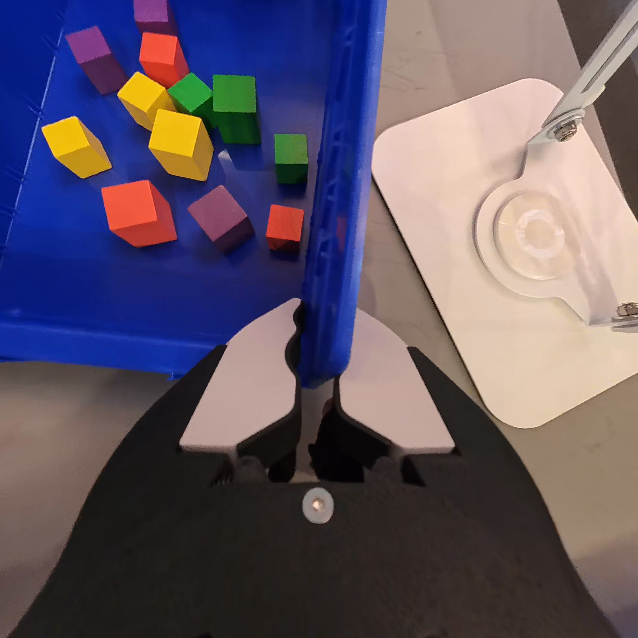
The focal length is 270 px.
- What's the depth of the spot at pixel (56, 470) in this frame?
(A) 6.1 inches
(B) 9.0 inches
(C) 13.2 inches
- A
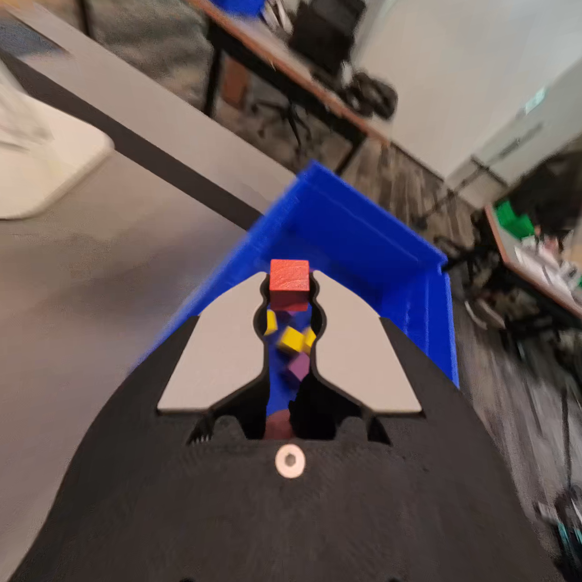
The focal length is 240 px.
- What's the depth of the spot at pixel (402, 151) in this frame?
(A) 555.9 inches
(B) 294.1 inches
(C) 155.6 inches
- C
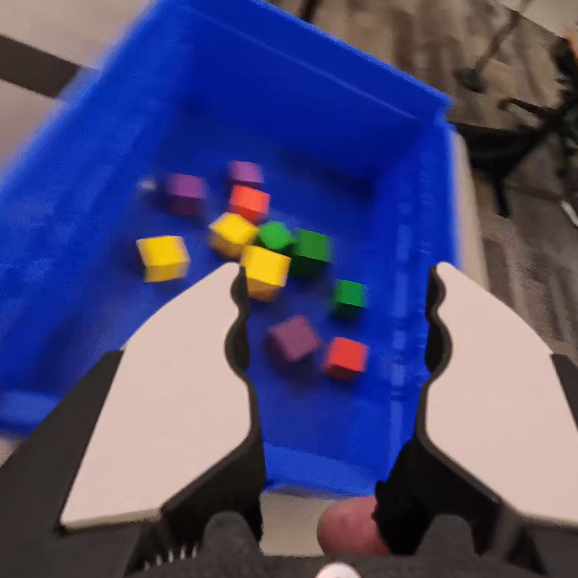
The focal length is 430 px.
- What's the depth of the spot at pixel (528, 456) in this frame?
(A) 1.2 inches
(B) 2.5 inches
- B
